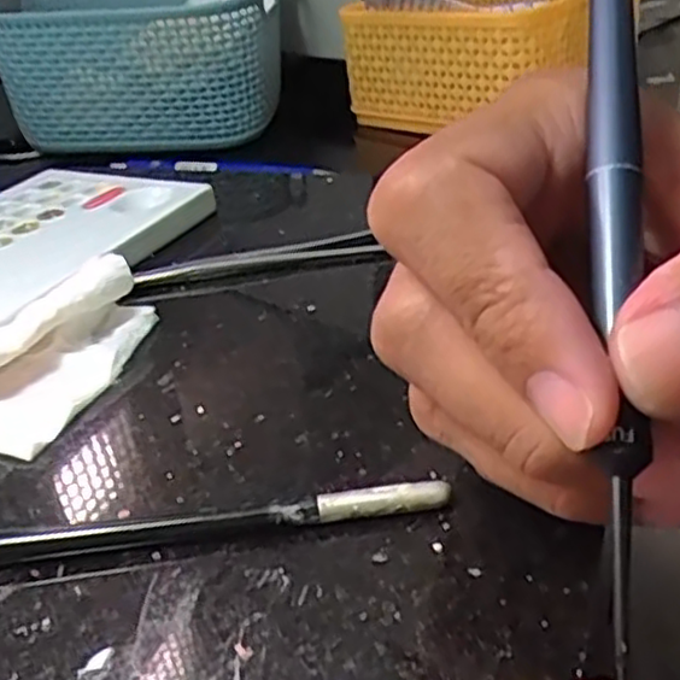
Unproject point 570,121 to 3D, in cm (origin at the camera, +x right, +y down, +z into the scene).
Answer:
(3.8, -3.6, 13.9)

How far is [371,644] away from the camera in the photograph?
15.0 cm

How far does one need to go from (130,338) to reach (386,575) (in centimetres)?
11.9

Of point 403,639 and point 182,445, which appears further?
point 182,445

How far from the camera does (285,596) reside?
161mm

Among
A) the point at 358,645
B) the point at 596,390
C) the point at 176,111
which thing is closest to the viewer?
the point at 596,390

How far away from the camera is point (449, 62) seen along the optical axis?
430 mm

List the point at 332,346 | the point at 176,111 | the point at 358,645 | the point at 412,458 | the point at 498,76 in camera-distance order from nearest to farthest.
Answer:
1. the point at 358,645
2. the point at 412,458
3. the point at 332,346
4. the point at 498,76
5. the point at 176,111

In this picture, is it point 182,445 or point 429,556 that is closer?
point 429,556

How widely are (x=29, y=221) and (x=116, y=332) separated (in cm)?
10.2

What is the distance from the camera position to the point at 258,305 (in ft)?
0.873

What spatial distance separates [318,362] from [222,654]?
9.9 centimetres

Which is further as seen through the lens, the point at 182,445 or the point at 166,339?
the point at 166,339

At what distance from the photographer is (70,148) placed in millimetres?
484

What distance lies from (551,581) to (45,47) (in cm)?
39.0

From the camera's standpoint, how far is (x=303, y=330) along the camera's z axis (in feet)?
0.815

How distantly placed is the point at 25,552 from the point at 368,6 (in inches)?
14.40

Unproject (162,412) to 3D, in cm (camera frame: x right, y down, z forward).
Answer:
(-4.8, 1.9, 21.9)

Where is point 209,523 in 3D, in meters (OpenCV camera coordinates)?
(-0.028, 0.039, 0.175)

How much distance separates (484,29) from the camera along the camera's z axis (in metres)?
0.407

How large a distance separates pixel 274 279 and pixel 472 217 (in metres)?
0.166

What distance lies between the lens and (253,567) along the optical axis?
0.552ft

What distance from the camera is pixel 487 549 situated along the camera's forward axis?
6.57 inches
